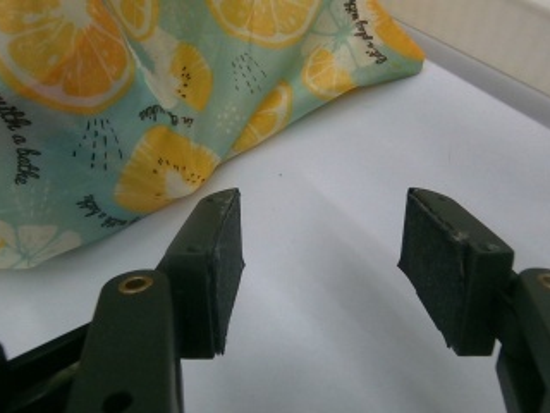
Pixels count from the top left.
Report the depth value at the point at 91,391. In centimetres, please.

4.9 centimetres

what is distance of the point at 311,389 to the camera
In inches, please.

4.8 inches

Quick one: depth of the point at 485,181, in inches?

5.7 inches

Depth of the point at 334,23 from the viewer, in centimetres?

16.6 centimetres

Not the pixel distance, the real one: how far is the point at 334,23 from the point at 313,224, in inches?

3.6 inches

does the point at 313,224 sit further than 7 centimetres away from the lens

yes

